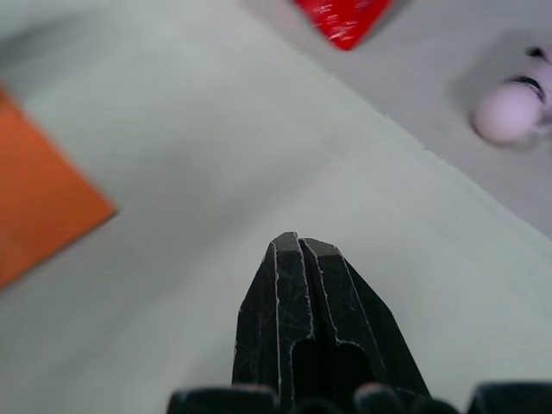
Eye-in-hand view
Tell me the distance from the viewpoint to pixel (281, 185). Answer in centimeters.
The camera is 16.8 cm from pixel (281, 185).
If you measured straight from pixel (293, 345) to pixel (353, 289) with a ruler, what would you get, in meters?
I'd say 0.019 m.
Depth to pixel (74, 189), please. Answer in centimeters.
Roughly 15.5 cm.
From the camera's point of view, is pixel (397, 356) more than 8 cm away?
Nope.
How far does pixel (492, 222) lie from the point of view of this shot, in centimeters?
Approximately 17.7 cm.
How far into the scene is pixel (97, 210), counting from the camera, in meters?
That's 0.153 m.
